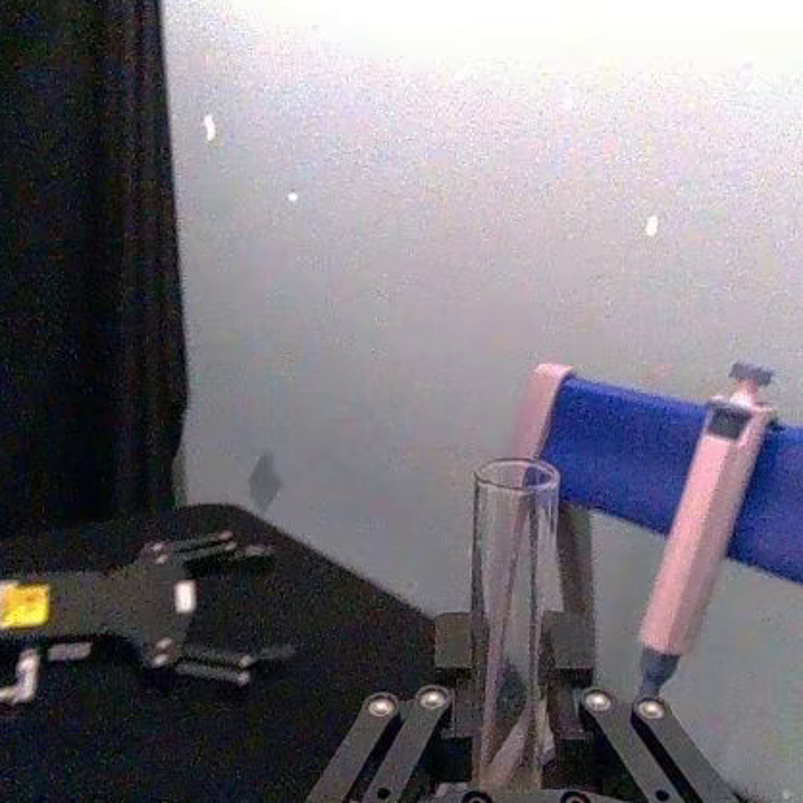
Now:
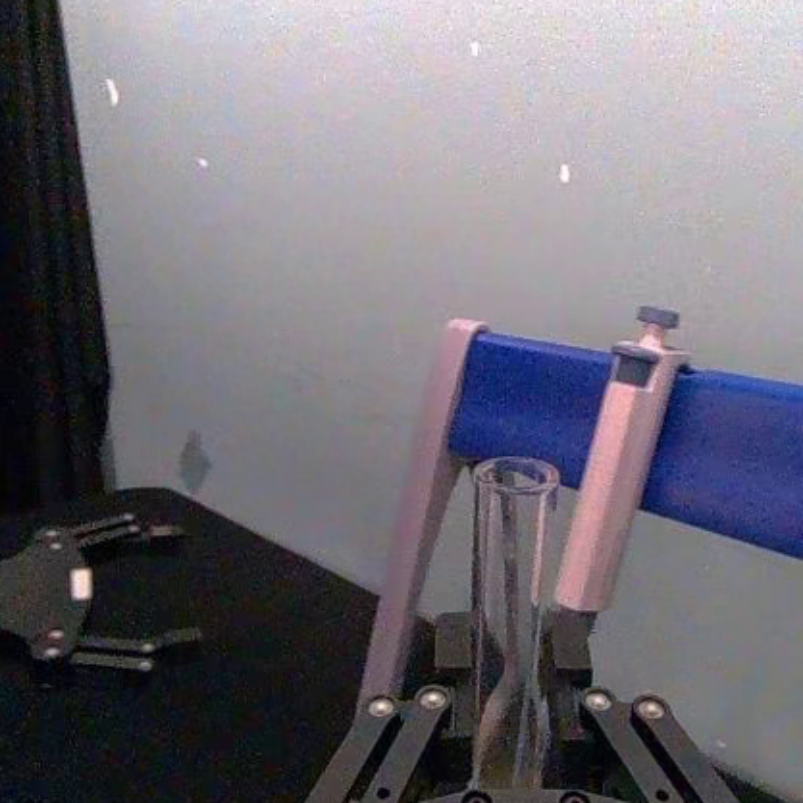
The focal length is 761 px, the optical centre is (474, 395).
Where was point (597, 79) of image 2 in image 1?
[687, 140]
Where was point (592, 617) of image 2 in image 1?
[674, 659]
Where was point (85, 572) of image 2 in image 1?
[188, 586]
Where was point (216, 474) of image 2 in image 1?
[285, 494]
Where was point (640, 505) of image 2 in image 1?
[727, 553]
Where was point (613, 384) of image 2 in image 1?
[705, 436]
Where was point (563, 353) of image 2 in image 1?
[652, 402]
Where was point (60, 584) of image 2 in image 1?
[167, 596]
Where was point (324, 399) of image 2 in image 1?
[400, 427]
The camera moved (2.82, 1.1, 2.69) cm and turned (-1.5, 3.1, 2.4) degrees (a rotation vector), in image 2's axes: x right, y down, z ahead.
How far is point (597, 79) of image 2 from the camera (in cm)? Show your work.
Same point in image 1: (687, 140)
Lens distortion: small
Without the rotation = (687, 140) rotated by (1.5, -3.1, -2.4) degrees = (634, 113)
Parallax in x = 634 - 597 = 37 px
Pixels from centre = 634 - 474 = 160 px
Depth = (focal length * move right - pixels from centre * move ahead) / parallax = (761 * 2.82 - 160 * 2.69) / 37 = (2146.02 - 430.4) / 37 = 1715.62 / 37 = 46.4 cm
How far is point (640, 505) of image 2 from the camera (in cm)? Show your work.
Same point in image 1: (727, 553)
Lens distortion: small
Without the rotation = (727, 553) rotated by (1.5, -3.1, -2.4) degrees = (687, 520)
Parallax in x = 687 - 640 = 47 px
Pixels from centre = 687 - 474 = 213 px
Depth = (focal length * move right - pixels from centre * move ahead) / parallax = (761 * 2.82 - 213 * 2.69) / 47 = (2146.02 - 572.97) / 47 = 1573.05 / 47 = 33.5 cm
